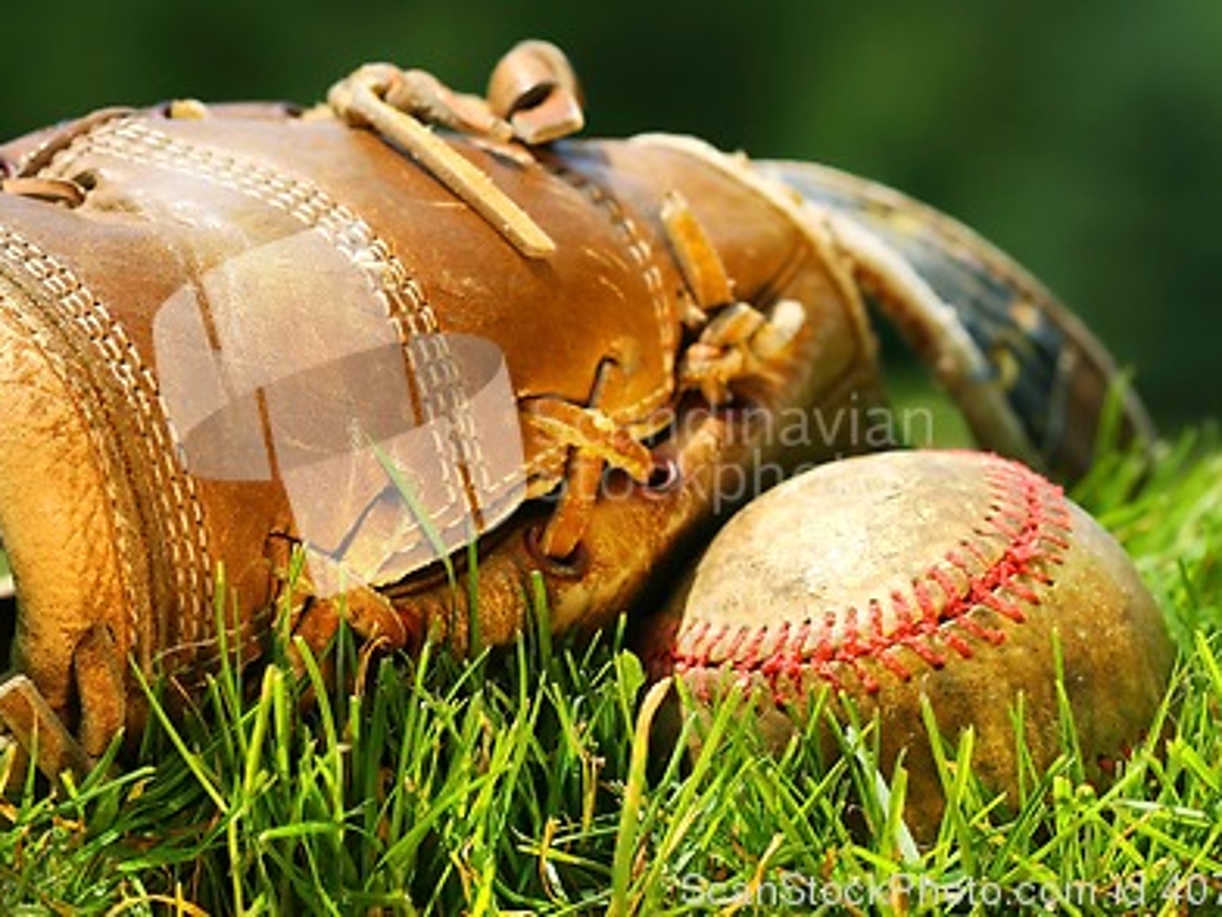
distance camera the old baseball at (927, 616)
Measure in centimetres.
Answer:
Close to 42 centimetres.
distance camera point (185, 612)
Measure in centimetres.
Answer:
Close to 40 centimetres.
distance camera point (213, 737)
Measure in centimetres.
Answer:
Close to 40 centimetres.
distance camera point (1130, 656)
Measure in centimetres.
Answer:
Close to 42 centimetres.
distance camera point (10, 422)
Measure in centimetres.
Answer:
Close to 39 centimetres.
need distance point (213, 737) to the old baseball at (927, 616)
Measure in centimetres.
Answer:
Roughly 10 centimetres in a straight line.
